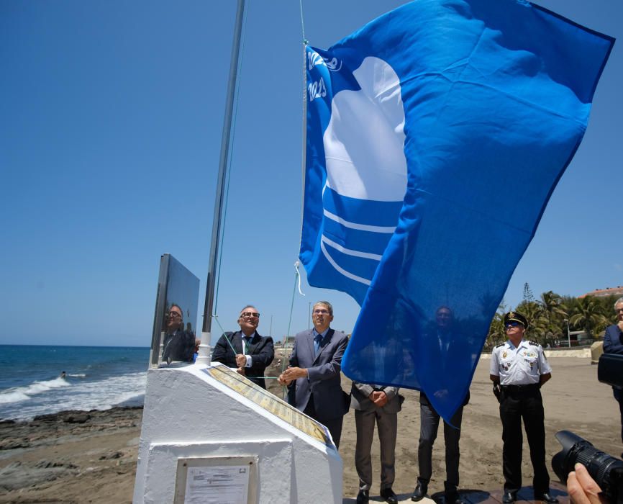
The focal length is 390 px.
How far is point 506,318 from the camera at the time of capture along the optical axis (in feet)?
14.6

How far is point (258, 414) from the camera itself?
185cm

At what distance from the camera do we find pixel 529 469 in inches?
205

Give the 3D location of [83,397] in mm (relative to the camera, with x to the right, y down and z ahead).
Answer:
(-12109, 7723, 20844)

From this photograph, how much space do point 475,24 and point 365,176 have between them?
1.33 metres

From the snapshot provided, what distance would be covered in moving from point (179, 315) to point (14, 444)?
11694 mm

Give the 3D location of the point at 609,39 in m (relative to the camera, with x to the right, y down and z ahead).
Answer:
(1.93, -1.37, 2.54)

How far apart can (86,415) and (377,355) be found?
15.6m

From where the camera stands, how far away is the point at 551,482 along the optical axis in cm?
445

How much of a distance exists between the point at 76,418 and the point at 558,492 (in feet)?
48.4

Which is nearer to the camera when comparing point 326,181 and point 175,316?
point 175,316

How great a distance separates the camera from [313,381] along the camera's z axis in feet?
10.9

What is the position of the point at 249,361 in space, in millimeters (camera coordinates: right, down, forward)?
(-592, 1043, 3738)

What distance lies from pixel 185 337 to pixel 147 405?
66 centimetres

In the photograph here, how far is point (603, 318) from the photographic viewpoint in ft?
166

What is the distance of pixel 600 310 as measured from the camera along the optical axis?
52.9 metres

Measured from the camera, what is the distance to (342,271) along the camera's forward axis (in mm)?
3359

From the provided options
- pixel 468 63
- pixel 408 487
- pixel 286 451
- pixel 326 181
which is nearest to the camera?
pixel 286 451

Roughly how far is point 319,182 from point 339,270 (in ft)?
3.09

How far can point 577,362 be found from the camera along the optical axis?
25828 millimetres

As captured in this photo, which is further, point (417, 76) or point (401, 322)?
point (417, 76)

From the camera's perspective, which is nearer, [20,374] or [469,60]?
[469,60]

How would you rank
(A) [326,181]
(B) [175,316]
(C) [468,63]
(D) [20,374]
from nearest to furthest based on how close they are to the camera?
(B) [175,316] < (C) [468,63] < (A) [326,181] < (D) [20,374]
